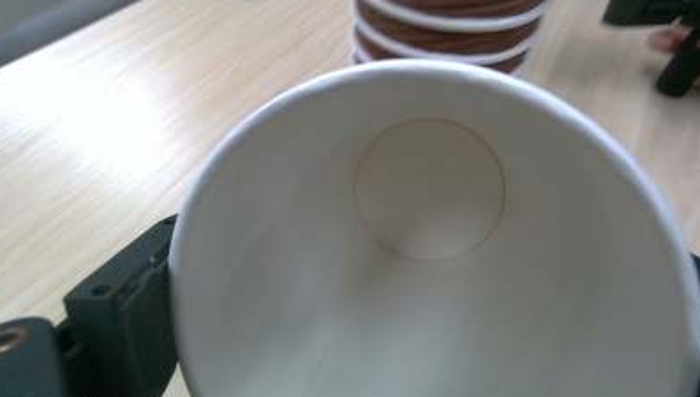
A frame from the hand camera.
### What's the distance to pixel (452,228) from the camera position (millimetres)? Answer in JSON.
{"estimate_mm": 124}

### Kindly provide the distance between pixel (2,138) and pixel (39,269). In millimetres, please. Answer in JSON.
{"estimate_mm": 132}

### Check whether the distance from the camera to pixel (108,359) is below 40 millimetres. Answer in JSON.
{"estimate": false}

